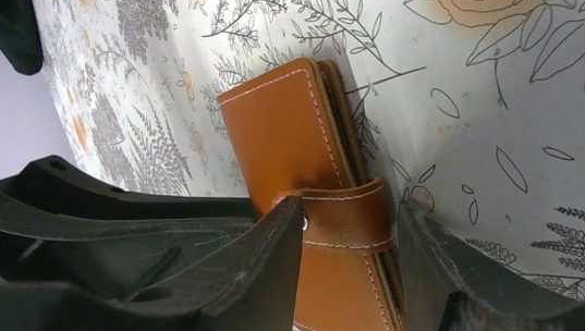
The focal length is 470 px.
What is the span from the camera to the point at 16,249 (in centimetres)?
19.7

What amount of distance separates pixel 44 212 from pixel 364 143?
134mm

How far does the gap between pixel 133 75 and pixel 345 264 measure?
25.0 cm

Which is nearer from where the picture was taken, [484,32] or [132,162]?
[484,32]

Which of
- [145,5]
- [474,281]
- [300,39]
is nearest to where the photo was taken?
[474,281]

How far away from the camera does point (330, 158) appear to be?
0.496ft

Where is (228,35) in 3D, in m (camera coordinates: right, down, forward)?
(-0.028, -0.058, 0.211)

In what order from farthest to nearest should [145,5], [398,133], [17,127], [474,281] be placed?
1. [17,127]
2. [145,5]
3. [398,133]
4. [474,281]

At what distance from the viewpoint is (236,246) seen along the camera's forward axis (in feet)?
0.338

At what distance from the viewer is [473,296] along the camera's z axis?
6.9 cm

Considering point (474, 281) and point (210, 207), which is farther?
point (210, 207)

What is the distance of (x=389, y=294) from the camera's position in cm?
15.5

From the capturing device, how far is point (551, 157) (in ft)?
0.333

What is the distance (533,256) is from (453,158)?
3.3 cm

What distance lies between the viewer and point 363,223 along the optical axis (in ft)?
0.480

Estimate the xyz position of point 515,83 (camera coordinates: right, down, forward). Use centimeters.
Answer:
(5.2, -1.9, 10.3)

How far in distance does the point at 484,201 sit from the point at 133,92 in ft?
0.983

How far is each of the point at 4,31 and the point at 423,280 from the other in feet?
2.181

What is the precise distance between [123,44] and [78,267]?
0.193 m

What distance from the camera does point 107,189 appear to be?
0.804 feet

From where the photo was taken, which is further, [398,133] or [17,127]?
[17,127]

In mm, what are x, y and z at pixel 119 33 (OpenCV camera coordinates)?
(-119, -92, 341)

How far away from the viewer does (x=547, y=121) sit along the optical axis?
10.0 cm
